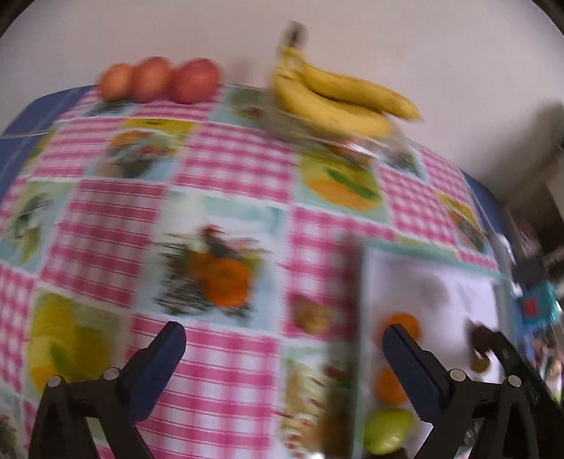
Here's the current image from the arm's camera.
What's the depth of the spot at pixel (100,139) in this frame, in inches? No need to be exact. Around 9 in.
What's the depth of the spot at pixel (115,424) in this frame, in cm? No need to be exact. Around 4 cm.
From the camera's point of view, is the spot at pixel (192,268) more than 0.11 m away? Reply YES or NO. YES.
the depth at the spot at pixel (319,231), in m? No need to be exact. Around 0.23 m.
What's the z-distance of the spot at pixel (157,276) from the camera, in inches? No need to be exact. Around 7 in.
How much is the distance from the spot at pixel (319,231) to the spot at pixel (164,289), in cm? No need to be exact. Around 15 cm.
